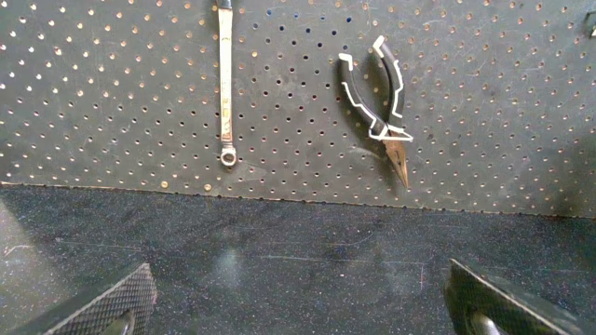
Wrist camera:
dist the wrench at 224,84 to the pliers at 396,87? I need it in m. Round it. A straight line from the wrench at 224,84 to the pliers at 396,87 would be 0.18 meters long.
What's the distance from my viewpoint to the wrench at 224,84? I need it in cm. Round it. Measured from the camera, the wrench at 224,84 is 32 centimeters away.
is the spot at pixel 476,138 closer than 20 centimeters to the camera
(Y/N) N
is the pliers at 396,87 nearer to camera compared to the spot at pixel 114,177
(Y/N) Y
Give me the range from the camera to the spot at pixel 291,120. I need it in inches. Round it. The distance between the lens and the spot at pixel 291,120 is 13 inches.
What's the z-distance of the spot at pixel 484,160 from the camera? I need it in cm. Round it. The spot at pixel 484,160 lies at roughly 36 centimeters from the camera.
